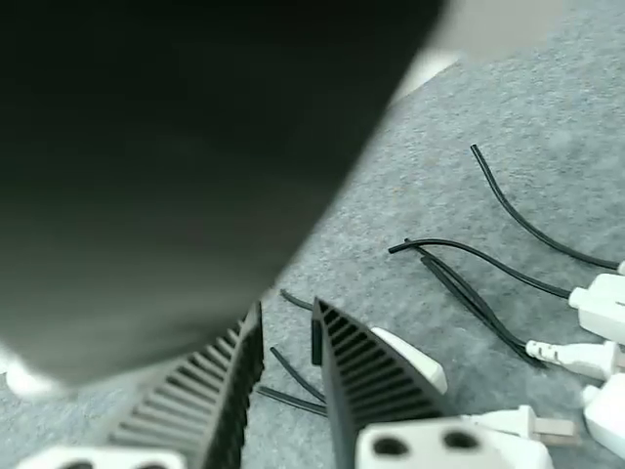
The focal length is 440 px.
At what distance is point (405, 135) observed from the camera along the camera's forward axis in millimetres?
486

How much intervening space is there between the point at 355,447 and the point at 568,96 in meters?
0.44

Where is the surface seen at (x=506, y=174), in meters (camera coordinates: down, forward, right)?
(-0.049, 0.357, 0.159)

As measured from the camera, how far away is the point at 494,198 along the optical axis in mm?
340

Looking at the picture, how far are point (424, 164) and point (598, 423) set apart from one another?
0.28 metres

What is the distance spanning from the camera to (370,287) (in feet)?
1.04

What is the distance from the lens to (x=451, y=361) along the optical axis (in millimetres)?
243

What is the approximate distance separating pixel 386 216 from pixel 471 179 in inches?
3.03

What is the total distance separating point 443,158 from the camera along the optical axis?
41.5 cm

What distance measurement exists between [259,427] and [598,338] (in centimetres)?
18.9

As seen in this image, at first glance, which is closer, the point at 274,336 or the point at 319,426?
the point at 319,426

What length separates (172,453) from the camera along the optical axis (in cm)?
7.2

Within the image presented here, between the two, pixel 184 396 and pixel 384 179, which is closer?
pixel 184 396

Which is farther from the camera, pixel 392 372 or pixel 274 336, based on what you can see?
pixel 274 336

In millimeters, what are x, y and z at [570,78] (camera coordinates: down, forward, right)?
(-154, 435, 257)

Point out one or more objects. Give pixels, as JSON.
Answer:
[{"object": "dark blurred mass", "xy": [177, 147]}]

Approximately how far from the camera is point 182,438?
0.08 metres

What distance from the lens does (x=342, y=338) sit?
0.11 metres
